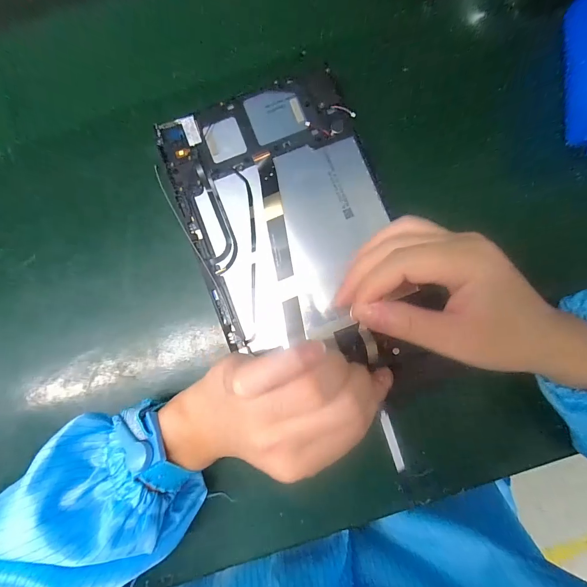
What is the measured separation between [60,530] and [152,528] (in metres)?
0.05

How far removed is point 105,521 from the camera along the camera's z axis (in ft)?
0.61

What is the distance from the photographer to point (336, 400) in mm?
150

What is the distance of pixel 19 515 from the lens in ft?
0.56

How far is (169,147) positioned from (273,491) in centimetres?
28.4

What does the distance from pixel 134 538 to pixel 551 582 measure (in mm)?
249

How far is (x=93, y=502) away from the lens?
0.19m

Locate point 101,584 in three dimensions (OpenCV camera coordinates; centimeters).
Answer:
(-11.1, 16.8, 18.8)

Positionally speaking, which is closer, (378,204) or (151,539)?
(151,539)

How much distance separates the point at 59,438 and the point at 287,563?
18.9 centimetres

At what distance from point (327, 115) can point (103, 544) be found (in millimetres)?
317

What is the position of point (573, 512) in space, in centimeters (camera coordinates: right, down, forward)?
(72.8, 57.0, 84.8)

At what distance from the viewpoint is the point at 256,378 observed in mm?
141

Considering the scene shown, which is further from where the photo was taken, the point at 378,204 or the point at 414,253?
the point at 378,204

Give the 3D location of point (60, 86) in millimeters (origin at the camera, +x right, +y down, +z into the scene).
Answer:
(-397, -353, 557)

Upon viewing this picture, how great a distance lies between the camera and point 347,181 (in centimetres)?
25.2

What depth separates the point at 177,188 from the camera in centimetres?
25.6

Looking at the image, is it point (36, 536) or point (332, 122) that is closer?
point (36, 536)

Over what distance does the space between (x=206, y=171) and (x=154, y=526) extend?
0.799 feet

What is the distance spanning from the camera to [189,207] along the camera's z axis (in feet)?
0.84

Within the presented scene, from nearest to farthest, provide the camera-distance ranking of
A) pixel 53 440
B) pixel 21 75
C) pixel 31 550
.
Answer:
pixel 31 550 < pixel 53 440 < pixel 21 75

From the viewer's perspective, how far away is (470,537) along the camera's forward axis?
0.23 m

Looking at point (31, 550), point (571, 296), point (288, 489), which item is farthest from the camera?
point (288, 489)
